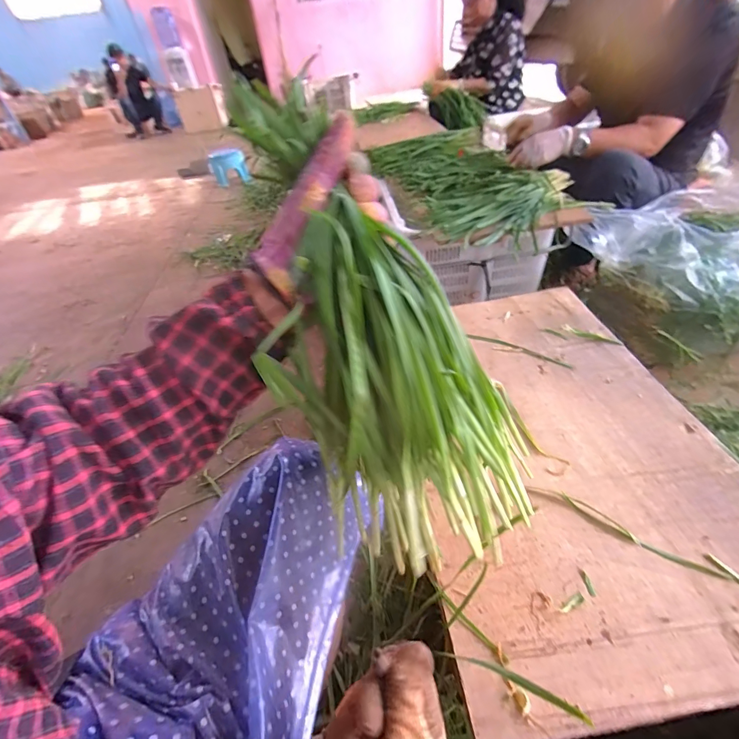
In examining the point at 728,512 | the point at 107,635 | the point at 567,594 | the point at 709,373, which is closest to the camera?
the point at 107,635

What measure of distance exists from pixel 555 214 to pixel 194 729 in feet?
3.65

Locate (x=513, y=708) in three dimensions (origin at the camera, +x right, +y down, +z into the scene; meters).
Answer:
(0.141, 0.331, 0.369)

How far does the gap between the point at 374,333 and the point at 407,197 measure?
3.522ft

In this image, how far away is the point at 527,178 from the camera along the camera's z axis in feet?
3.35

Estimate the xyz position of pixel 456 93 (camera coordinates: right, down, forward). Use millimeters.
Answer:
(471, -1501, 2055)

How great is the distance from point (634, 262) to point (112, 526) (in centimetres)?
120.9

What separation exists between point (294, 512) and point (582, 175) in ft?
3.99

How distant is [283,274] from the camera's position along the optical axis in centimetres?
26.9

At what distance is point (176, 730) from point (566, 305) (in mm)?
910

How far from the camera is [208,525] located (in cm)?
39.6

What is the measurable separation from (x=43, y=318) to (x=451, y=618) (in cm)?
192.6

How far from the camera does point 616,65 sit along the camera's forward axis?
1206 millimetres

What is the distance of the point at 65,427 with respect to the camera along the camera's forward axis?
0.803 feet

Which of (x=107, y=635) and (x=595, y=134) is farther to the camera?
(x=595, y=134)

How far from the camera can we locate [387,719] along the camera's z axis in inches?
9.70

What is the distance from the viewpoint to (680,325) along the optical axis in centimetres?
92.1

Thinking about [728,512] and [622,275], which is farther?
[622,275]

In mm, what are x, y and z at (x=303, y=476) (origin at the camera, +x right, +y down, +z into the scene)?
(-71, 115, 408)

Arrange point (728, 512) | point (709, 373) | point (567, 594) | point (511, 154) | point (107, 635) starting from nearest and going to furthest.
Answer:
point (107, 635) < point (567, 594) < point (728, 512) < point (709, 373) < point (511, 154)

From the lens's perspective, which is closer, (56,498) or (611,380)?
(56,498)

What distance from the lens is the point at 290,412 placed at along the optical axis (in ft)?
3.36

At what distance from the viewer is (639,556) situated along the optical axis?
0.46 meters
